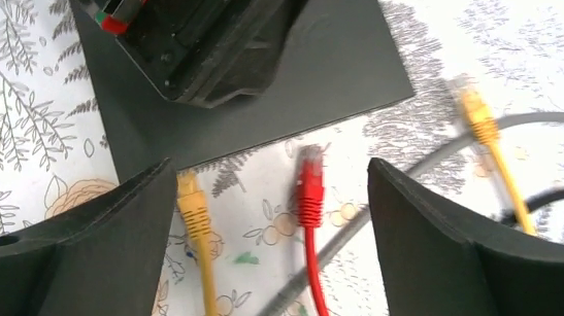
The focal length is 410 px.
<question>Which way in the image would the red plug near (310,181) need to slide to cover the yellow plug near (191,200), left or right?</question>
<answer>Left.</answer>
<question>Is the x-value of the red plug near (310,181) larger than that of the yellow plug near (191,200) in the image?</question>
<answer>Yes.</answer>
